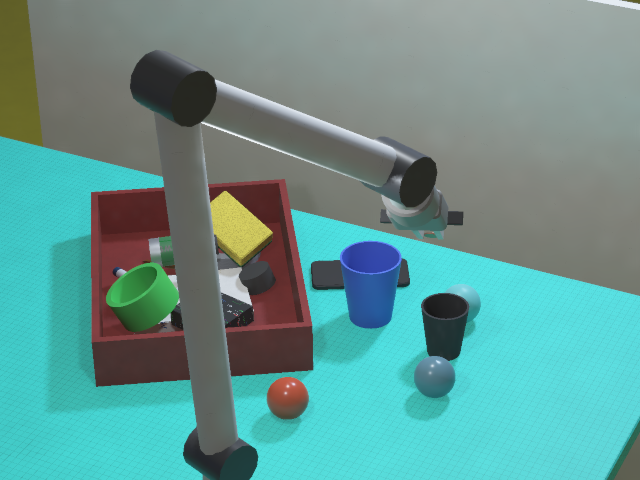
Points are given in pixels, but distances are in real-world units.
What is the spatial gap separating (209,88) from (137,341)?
0.71 m

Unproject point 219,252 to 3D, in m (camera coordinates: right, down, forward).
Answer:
(-0.154, 0.019, 2.732)

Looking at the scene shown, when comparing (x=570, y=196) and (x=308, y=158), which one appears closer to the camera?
(x=308, y=158)

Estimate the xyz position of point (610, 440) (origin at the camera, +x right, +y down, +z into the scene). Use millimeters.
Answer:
(380, 262, 2341)

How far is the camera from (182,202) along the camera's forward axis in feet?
6.08

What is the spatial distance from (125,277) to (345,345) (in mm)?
328

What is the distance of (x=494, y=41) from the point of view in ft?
9.20

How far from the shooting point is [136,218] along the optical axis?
277.1 centimetres

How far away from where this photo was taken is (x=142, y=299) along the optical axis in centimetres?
247.7

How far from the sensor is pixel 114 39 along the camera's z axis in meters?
3.15

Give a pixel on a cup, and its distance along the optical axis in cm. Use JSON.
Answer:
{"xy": [370, 282], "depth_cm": 250.6}

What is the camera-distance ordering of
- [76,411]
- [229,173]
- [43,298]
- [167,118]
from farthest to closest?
[229,173] > [43,298] > [76,411] > [167,118]

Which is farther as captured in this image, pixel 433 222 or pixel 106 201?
pixel 106 201

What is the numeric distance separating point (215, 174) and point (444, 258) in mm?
632

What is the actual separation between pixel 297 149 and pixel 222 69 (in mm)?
1227

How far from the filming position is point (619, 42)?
2.71 meters

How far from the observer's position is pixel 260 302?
2.62 m

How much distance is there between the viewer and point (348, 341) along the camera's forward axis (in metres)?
2.54
